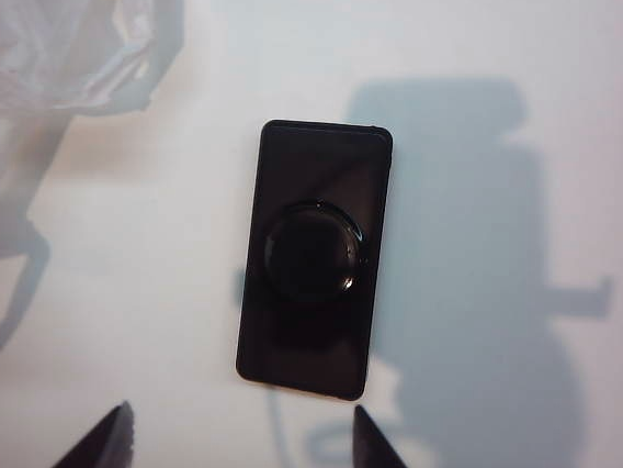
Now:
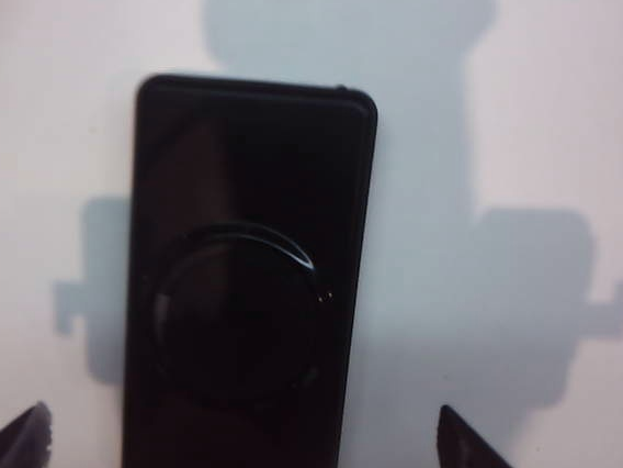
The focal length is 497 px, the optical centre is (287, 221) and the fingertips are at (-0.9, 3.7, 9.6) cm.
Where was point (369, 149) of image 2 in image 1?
[387, 159]
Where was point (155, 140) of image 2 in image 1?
[270, 155]
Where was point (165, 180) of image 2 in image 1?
[274, 176]
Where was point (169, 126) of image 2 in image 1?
[278, 147]
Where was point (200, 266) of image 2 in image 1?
[290, 223]
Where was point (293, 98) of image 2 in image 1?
[346, 131]
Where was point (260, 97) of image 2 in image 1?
[328, 131]
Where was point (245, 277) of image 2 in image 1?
[314, 229]
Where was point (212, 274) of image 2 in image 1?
[297, 228]
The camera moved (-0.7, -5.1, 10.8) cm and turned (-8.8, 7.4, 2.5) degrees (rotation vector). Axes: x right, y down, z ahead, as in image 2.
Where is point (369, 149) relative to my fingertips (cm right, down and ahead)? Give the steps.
Match in image 1: (387, 159)
Lens distortion: small
Without the rotation = (387, 159) rotated by (8.8, -7.4, -2.5) degrees = (319, 78)
Disparity in y = 78 − 149 = -71 px
Pixels from centre = 78 − 221 = -143 px
Depth = (focal length × move down − pixels from centre × move ahead) ÷ disparity = (497 × (-5.1) − (-143) × 10.8) ÷ (-71) = (-2534.7 − (-1544.4)) ÷ (-71) = -990.3 ÷ (-71) = 13.9 cm
Right of the camera = (x − centre x) × depth ÷ focal length = (369 − 287) × 13.9 ÷ 497 = 2.3 cm
Down from the camera = (y − centre y) × depth ÷ focal length = (149 − 221) × 13.9 ÷ 497 = -2.0 cm
Offset = (right, down, depth) − fingertips = (2.3, -2.0, 13.9) − (-0.9, 3.7, 9.6) = (3.2, -5.7, 4.3) cm
Between the fingers? no
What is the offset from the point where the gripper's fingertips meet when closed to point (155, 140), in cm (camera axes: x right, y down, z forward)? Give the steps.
Match in image 1: (270, 155)
Lens distortion: small
Without the rotation = (270, 155) rotated by (8.8, -7.4, -2.5) degrees = (199, 76)
Disparity in y = 76 − 140 = -64 px
Pixels from centre = 76 − 221 = -145 px
Depth = (focal length × move down − pixels from centre × move ahead) ÷ disparity = (497 × (-5.1) − (-145) × 10.8) ÷ (-64) = (-2534.7 − (-1566)) ÷ (-64) = -968.7 ÷ (-64) = 15.1 cm
Right of the camera = (x − centre x) × depth ÷ focal length = (155 − 287) × 15.1 ÷ 497 = -4.0 cm
Down from the camera = (y − centre y) × depth ÷ focal length = (140 − 221) × 15.1 ÷ 497 = -2.5 cm
Offset = (right, down, depth) − fingertips = (-4.0, -2.5, 15.1) − (-0.9, 3.7, 9.6) = (-3.1, -6.2, 5.5) cm
Between the fingers? no
